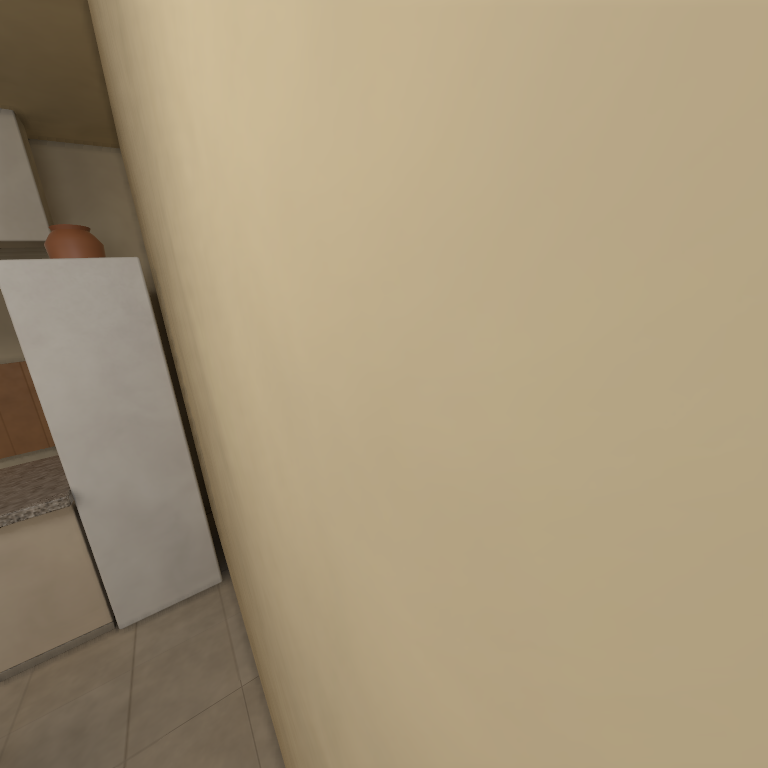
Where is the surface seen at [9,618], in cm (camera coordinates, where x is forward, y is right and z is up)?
(175.5, -190.8, -119.5)

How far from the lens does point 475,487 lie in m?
0.063

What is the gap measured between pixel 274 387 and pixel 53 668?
278.2 cm

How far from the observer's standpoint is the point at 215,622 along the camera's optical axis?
77.75 inches

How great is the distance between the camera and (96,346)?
177.4cm

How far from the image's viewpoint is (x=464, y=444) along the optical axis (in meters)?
0.063

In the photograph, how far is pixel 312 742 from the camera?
1.222 ft

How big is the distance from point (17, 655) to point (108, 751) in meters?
0.861

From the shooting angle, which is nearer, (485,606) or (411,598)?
(485,606)

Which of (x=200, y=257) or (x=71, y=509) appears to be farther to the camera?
(x=71, y=509)

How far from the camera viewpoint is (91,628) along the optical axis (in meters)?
1.948

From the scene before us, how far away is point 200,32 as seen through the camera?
14.9 centimetres

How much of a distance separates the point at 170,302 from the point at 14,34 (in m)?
1.754

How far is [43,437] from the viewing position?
97.39 inches

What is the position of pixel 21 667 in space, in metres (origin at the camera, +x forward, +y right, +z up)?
(1.805, -1.899, -1.485)

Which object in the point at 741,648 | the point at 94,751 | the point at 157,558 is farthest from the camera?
the point at 157,558

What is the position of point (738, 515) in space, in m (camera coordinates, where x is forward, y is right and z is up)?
(0.033, 0.034, -0.013)

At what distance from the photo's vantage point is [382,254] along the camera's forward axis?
0.236 feet

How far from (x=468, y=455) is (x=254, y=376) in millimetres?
176

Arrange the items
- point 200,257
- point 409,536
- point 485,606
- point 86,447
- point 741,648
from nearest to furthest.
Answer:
point 741,648, point 485,606, point 409,536, point 200,257, point 86,447

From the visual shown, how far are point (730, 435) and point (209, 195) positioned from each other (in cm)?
25.1

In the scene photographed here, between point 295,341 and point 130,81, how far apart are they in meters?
0.662
